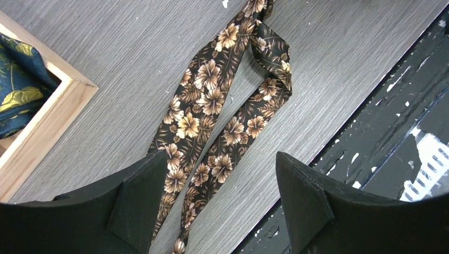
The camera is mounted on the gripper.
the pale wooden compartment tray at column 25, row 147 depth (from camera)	205 mm
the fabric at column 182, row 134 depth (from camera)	245 mm
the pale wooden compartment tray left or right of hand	left
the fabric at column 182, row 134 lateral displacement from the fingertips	42 mm left
